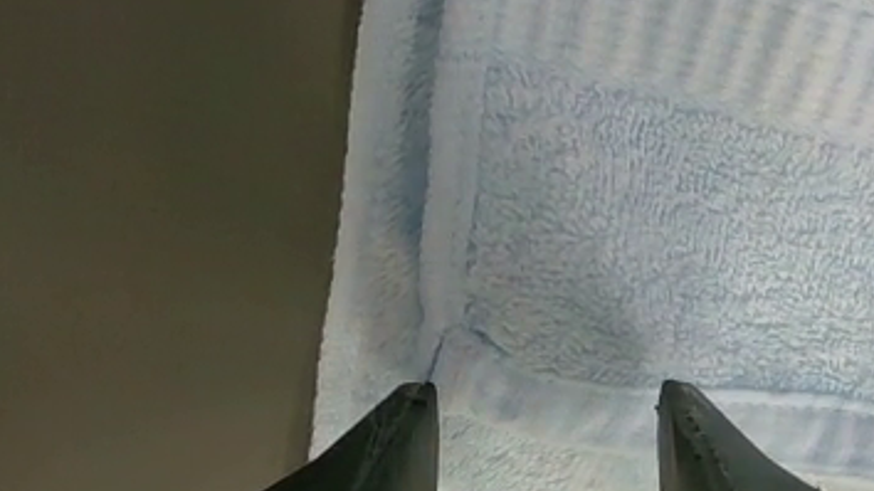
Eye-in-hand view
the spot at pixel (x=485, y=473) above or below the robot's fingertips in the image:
below
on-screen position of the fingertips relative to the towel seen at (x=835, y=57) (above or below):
below
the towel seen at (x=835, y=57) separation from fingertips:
7.1 cm
